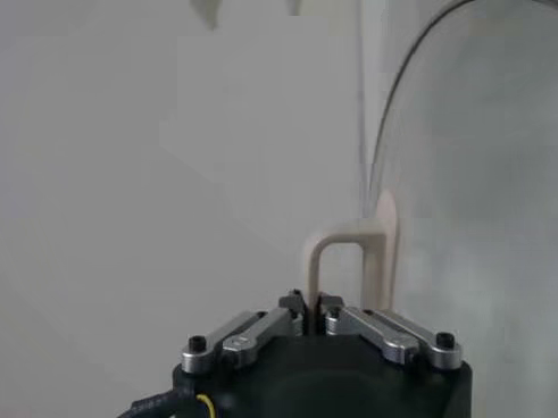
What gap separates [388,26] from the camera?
434 millimetres

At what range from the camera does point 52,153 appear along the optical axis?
0.575 m

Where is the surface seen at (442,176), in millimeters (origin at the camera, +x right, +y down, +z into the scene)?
(146, -29, 327)

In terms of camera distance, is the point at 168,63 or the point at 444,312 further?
the point at 168,63

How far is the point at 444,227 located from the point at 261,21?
0.407m

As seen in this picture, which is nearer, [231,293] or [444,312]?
[444,312]

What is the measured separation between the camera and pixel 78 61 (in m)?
0.554

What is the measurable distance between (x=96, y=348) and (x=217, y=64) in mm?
503

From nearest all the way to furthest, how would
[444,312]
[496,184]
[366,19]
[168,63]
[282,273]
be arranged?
[496,184] → [444,312] → [366,19] → [168,63] → [282,273]

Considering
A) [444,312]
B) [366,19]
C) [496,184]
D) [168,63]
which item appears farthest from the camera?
[168,63]

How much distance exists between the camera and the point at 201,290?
61.7cm

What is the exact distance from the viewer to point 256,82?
567 millimetres

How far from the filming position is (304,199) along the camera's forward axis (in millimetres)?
599

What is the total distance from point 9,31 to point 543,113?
0.667 meters

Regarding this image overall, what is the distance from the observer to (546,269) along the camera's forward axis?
20.8cm

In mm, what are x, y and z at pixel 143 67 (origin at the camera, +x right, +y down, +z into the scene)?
(-200, -209, 558)

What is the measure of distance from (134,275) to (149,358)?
0.148 metres

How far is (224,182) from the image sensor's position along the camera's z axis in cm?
59.0

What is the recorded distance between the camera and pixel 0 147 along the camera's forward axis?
22.53 inches

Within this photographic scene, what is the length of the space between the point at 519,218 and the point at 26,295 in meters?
0.692

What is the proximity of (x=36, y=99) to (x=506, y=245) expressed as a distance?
63.1 centimetres

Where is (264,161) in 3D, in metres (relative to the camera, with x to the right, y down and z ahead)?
(-0.023, -0.074, 0.587)

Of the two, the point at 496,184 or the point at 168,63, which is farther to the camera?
the point at 168,63
